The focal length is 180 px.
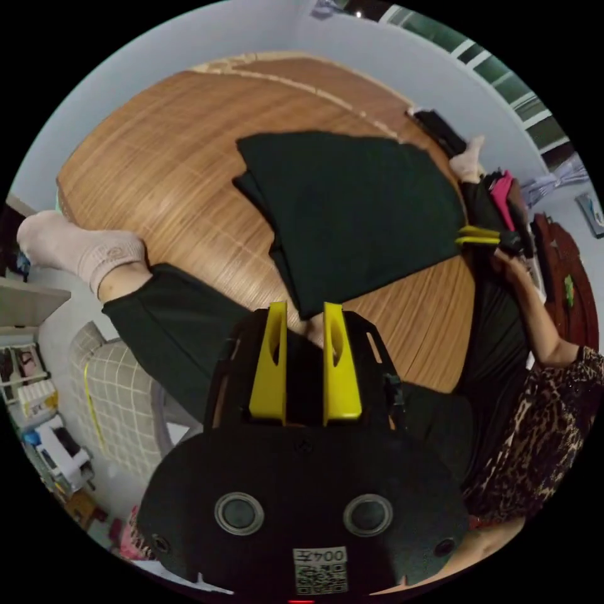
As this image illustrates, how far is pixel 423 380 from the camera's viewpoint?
36.9 centimetres

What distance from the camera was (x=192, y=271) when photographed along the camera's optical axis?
0.869 ft

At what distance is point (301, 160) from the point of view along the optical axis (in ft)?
1.007

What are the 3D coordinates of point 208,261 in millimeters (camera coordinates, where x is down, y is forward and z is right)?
(-80, 272, -165)

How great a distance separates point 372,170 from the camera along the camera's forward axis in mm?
341

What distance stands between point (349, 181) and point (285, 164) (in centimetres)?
14.3

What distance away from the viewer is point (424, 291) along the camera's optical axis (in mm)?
378

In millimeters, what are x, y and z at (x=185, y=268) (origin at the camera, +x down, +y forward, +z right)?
(-68, 262, -205)

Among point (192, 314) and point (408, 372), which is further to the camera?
point (408, 372)

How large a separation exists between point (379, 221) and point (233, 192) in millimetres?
309

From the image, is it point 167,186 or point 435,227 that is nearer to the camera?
point 167,186

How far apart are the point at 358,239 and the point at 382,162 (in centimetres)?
26.3

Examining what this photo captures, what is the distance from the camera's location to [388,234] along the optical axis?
0.345 m

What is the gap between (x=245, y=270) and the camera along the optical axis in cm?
28.8

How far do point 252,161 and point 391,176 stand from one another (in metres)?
0.340

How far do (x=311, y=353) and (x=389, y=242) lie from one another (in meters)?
0.283

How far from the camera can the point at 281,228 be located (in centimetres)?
30.2

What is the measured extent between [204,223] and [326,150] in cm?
32.2

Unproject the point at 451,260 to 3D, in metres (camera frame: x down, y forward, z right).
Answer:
(-0.146, 0.420, 0.447)

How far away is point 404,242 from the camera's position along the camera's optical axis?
356 mm
